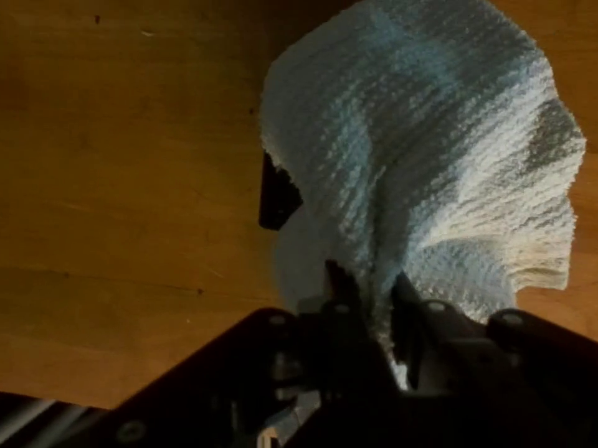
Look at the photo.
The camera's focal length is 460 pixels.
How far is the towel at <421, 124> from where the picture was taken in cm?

15.3 centimetres

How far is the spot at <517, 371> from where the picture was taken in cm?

9.6 centimetres

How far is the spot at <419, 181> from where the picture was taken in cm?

14.8 centimetres

